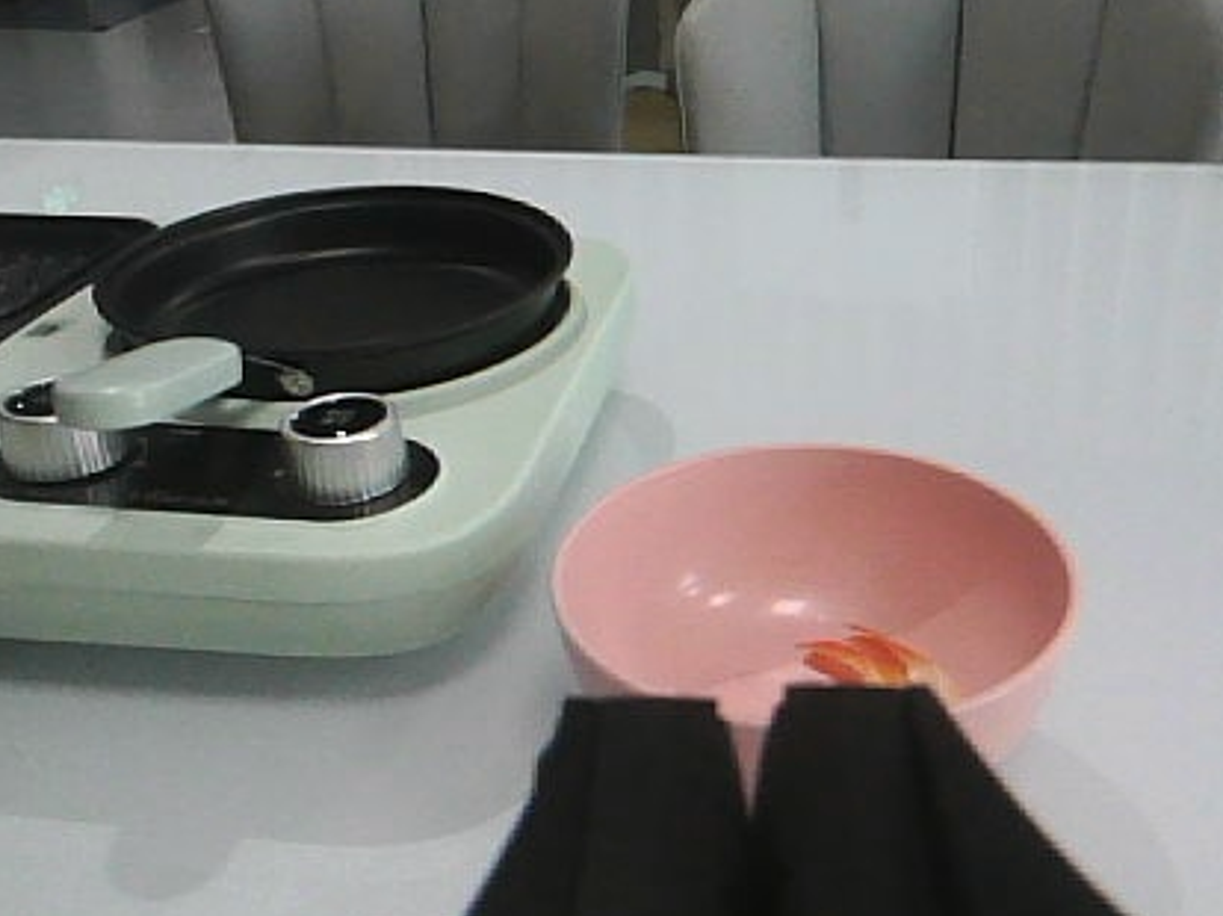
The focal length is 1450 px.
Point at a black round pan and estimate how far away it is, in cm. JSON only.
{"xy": [364, 288], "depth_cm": 55.7}
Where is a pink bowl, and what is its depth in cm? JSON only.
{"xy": [719, 562], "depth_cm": 41.9}
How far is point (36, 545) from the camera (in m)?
0.386
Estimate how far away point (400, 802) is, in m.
0.378
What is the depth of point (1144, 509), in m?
0.509
